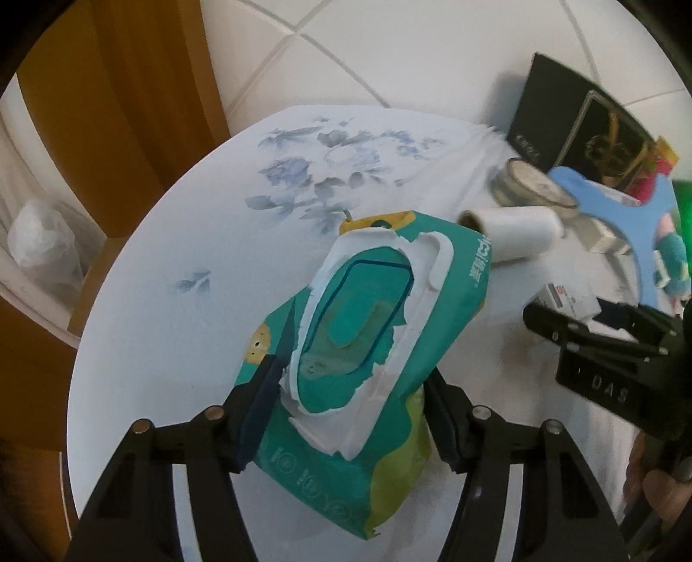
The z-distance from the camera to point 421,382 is 8.1 centimeters.
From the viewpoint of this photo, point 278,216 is 22.8 centimeters away.
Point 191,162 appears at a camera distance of 34.7 centimeters.
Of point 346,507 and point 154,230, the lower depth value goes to point 346,507.
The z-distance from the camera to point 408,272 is 9.8 centimeters.
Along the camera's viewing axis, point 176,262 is 20.7 centimeters out.
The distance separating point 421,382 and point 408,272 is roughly 4.1 centimeters.
